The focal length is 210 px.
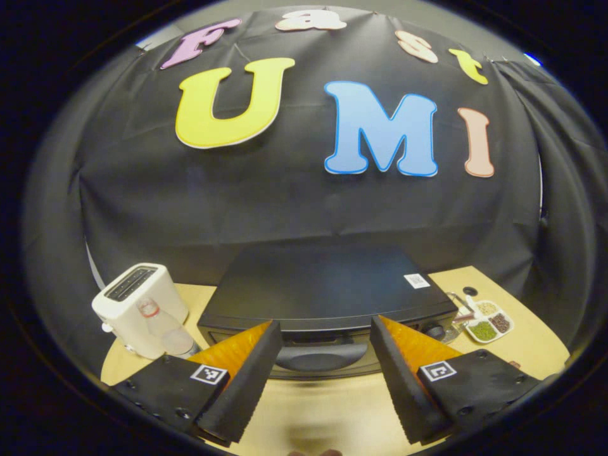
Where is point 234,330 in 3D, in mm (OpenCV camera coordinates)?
(-83, 134, 198)

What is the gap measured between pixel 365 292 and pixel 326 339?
94mm

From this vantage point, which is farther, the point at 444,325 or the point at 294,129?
the point at 294,129

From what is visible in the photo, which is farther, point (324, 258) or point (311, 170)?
point (311, 170)

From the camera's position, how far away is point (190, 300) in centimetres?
52.6

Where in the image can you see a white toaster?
(131, 310)

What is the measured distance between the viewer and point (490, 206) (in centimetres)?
51.8

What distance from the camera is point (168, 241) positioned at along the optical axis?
1.758 feet

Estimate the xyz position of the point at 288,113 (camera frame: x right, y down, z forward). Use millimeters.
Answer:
(-47, -338, 448)

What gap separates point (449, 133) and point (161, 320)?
0.851 metres

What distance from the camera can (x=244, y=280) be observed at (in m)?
0.301

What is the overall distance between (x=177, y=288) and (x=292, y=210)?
0.504 meters

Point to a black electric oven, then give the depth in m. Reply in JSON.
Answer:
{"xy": [321, 291], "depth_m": 0.267}

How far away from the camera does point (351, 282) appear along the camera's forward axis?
0.286 m

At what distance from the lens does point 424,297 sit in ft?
0.750

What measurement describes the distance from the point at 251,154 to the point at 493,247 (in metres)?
0.974

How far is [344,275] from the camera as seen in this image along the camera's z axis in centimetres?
30.8

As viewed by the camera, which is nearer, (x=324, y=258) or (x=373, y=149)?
(x=324, y=258)

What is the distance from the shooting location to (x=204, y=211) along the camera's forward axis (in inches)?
20.07
